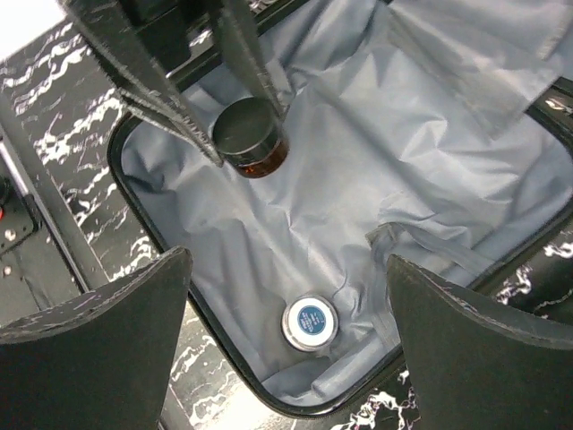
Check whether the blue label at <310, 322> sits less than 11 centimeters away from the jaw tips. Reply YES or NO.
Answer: NO
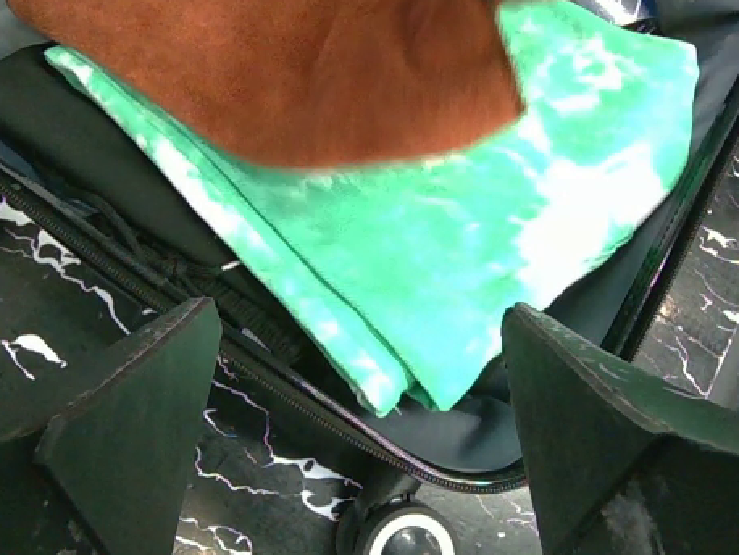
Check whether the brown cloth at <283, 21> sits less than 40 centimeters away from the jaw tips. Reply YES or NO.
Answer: YES
